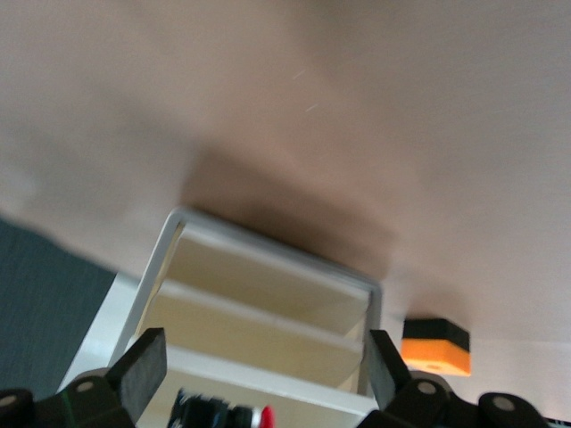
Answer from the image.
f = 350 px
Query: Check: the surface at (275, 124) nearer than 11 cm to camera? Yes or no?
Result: No
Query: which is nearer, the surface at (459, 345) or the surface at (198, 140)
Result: The surface at (198, 140)
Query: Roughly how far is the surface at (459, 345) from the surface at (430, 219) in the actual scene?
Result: 31.9 cm
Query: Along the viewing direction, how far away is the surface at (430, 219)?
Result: 29.8 cm
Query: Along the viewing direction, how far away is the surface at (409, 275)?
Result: 40.9 cm
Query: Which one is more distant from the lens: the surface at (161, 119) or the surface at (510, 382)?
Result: The surface at (510, 382)
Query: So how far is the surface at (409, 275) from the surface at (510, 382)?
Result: 57.6 cm
